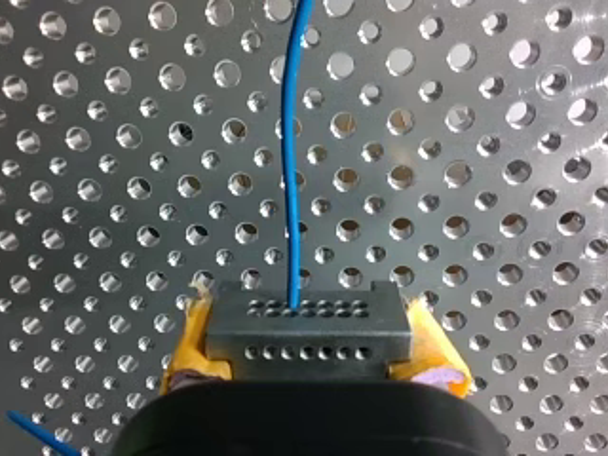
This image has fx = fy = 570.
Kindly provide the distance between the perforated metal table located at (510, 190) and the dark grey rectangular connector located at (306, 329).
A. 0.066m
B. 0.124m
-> B.
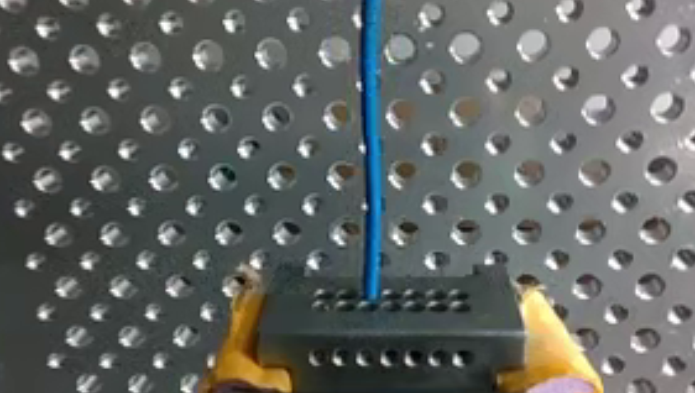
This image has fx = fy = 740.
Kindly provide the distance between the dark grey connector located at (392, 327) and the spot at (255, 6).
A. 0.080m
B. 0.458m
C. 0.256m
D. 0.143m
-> D.
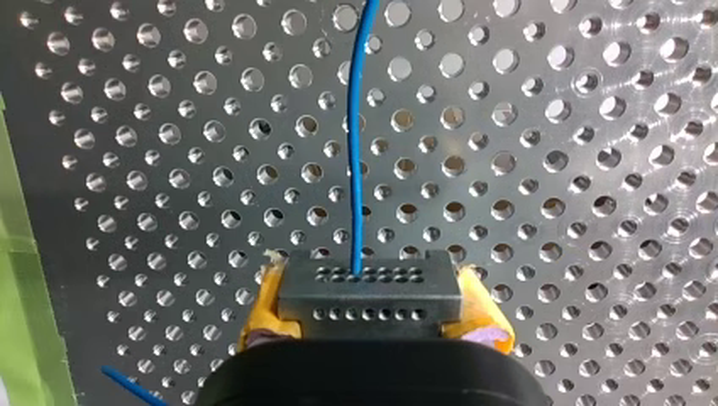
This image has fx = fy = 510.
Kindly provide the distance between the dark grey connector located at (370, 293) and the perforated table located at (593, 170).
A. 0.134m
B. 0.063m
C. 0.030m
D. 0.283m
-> A.
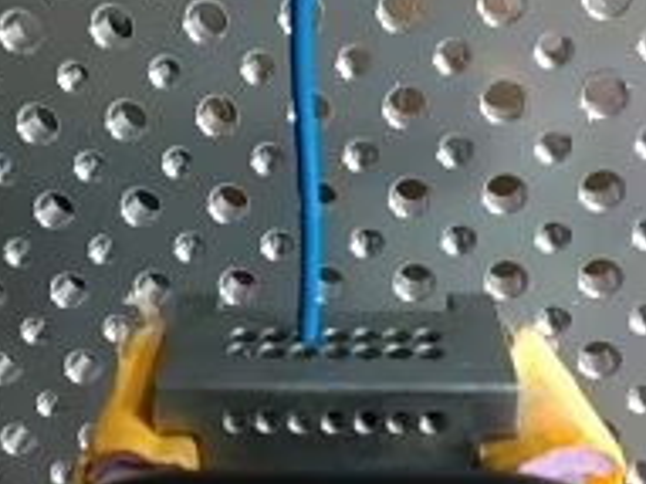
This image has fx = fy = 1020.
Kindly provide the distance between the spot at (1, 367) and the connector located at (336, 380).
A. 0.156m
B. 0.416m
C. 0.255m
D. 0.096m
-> A.
